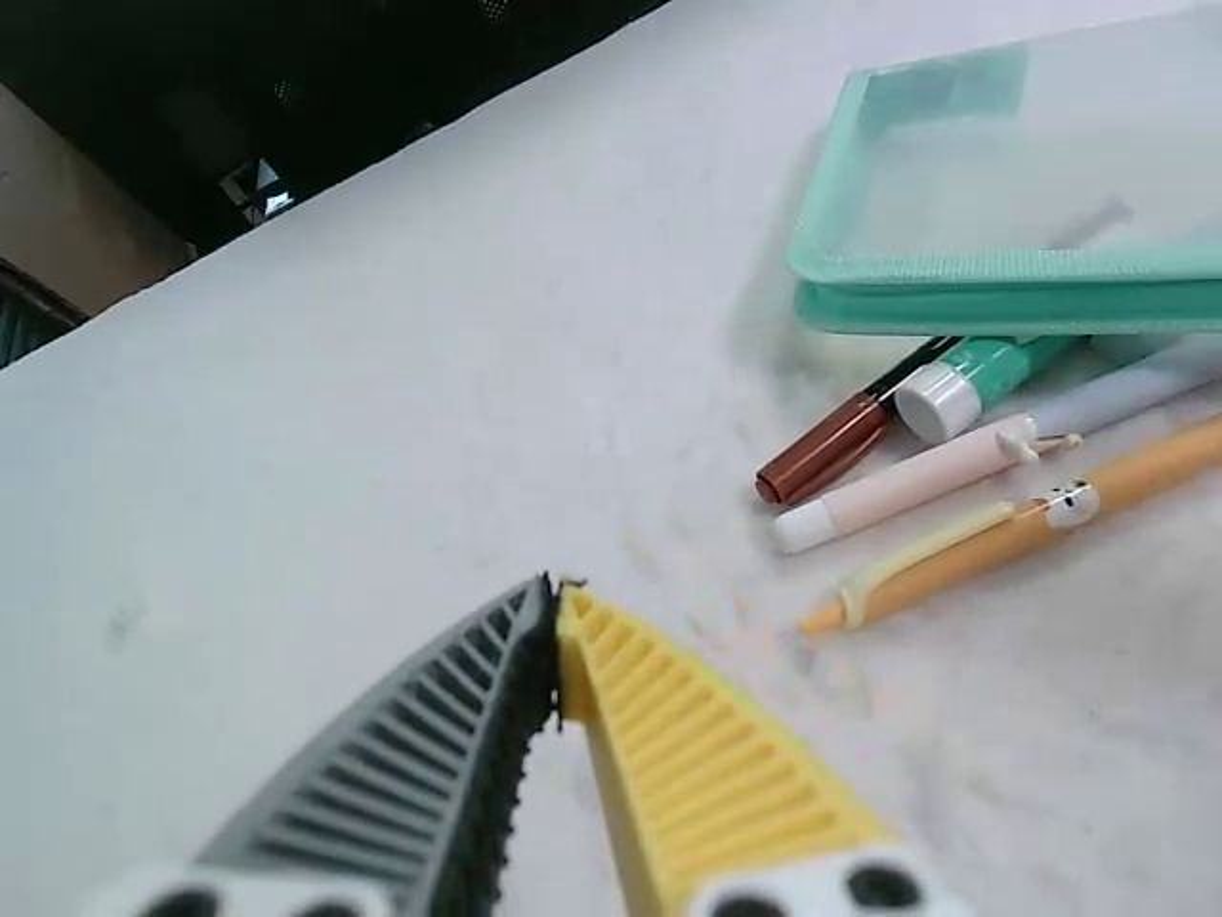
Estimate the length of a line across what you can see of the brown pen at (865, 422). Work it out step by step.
True size ≈ 1.4 cm
Edge pixels: (847, 401), (879, 439)
Apparent size = √((879 - 847)² + (439 - 401)²) = 50 px
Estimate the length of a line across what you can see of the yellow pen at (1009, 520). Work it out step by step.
True size ≈ 1.3 cm
Edge pixels: (1001, 502), (1024, 555)
Apparent size = √((1024 - 1001)² + (555 - 502)²) = 58 px
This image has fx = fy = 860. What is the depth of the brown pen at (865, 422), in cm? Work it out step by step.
Depth = focal length × true size / apparent size = 860 × 1.4 / 50 = 24.1 cm
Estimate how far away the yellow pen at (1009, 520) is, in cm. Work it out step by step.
Depth = focal length × true size / apparent size = 860 × 1.3 / 58 = 19.3 cm
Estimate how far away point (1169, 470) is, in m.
0.205
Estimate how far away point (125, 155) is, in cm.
116.4
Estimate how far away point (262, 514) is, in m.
0.319
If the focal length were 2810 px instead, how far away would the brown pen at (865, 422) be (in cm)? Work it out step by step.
Depth = focal length × true size / apparent size = 2810 × 1.4 / 50 = 78.7 cm
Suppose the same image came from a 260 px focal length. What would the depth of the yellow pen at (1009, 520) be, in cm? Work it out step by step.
Depth = focal length × true size / apparent size = 260 × 1.3 / 58 = 5.8 cm
